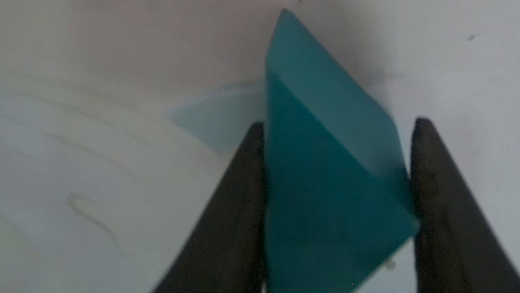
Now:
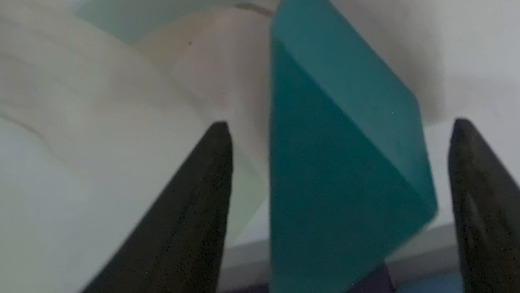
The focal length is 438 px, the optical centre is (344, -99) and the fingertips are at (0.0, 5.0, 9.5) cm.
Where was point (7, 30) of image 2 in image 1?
[99, 129]
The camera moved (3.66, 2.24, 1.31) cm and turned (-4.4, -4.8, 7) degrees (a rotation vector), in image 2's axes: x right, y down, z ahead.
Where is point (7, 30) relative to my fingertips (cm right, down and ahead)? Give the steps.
Same point in image 1: (99, 129)
Lens distortion: small
Without the rotation = (99, 129) rotated by (4.4, 4.8, -7) degrees = (178, 104)
Parallax in x = 178 − 7 = 171 px
Pixels from centre = 178 − 344 = -166 px
Depth = (focal length × move right − pixels from centre × move ahead) / parallax = (438 × 3.66 − (-166) × 1.31) / 171 = (1603.08 − (-217.46)) / 171 = 1820.54 / 171 = 10.6 cm
Right of the camera ≈ -8.2 cm
Down from the camera ≈ 2.9 cm
From the fingertips = (right, down, depth) − fingertips = (-8.2, 2.9, 10.6) − (0.0, 5.0, 9.5) = (-8.2, -2.1, 1.1) cm
Between the fingers? no
